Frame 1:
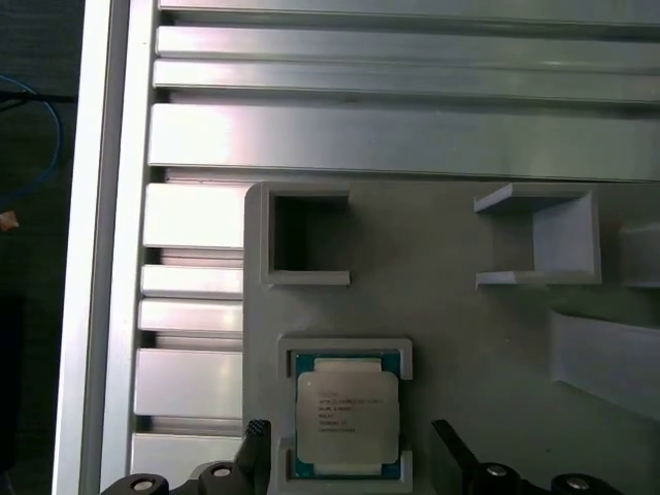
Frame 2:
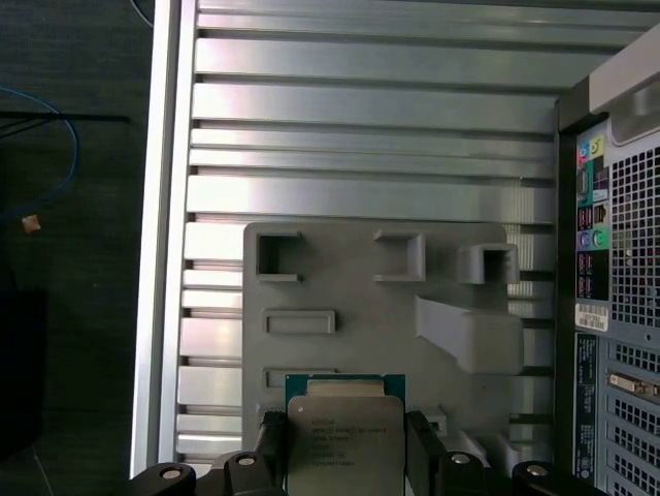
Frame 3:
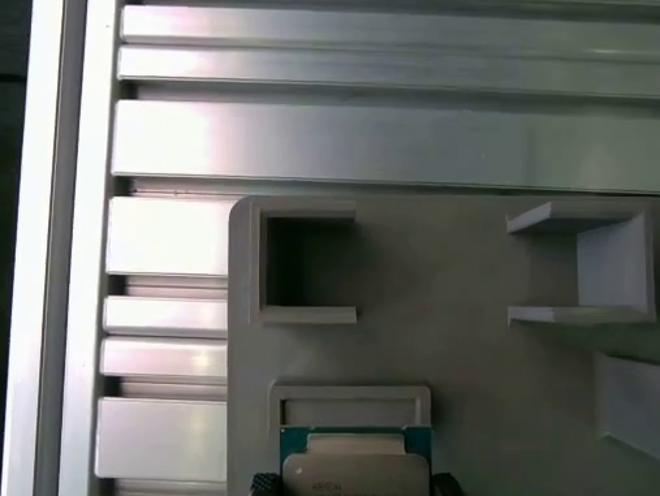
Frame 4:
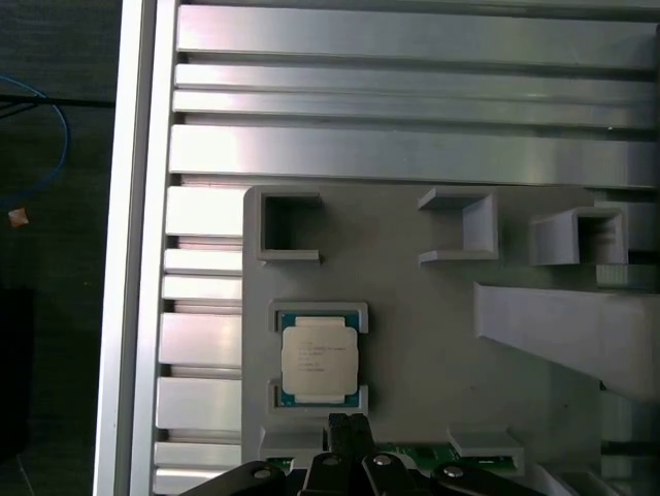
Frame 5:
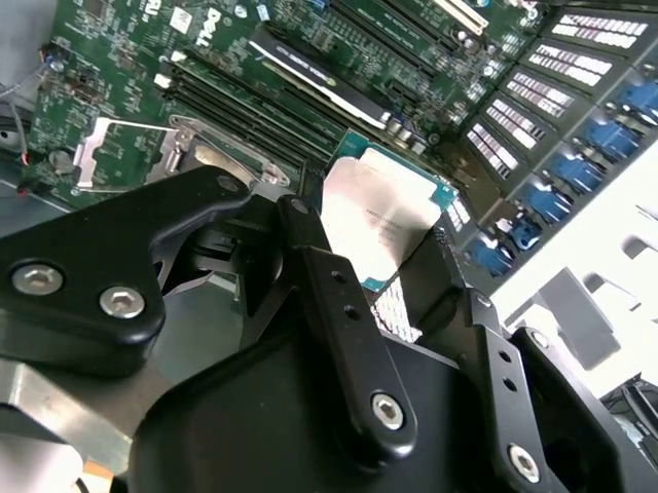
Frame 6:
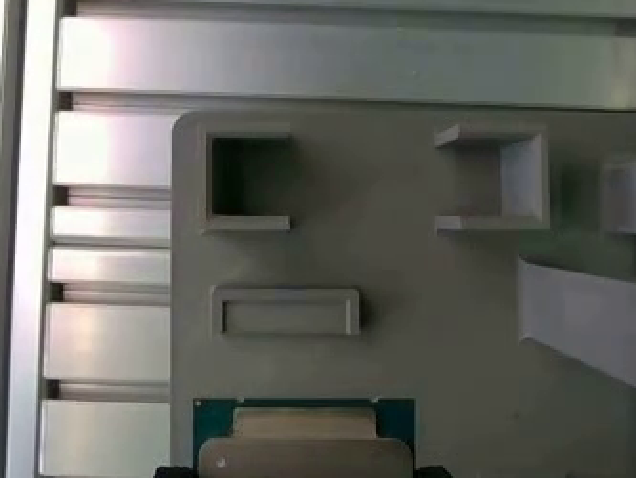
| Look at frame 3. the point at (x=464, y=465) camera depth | 19.1 centimetres |
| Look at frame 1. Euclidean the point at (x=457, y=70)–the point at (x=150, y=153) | 15.7 centimetres |
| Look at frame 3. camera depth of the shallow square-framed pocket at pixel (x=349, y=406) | 18.2 centimetres |
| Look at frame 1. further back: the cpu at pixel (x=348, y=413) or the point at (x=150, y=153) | The point at (x=150, y=153) |
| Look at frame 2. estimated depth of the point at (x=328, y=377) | 16.2 centimetres |
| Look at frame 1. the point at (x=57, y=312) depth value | 106.0 centimetres |
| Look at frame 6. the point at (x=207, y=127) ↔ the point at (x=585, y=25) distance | 16.9 centimetres |
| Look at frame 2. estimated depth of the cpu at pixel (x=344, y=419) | 14.2 centimetres |
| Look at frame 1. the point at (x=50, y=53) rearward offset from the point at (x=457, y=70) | 90.2 centimetres |
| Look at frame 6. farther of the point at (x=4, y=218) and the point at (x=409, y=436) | The point at (x=4, y=218) |
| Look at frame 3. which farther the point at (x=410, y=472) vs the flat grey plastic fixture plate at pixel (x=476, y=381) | The flat grey plastic fixture plate at pixel (x=476, y=381) |
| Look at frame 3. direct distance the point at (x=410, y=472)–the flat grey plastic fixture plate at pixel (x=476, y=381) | 6.7 centimetres |
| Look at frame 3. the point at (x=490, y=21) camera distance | 21.4 centimetres |
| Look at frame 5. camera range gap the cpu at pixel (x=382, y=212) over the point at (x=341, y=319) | 6.6 centimetres |
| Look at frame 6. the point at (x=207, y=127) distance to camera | 26.6 centimetres |
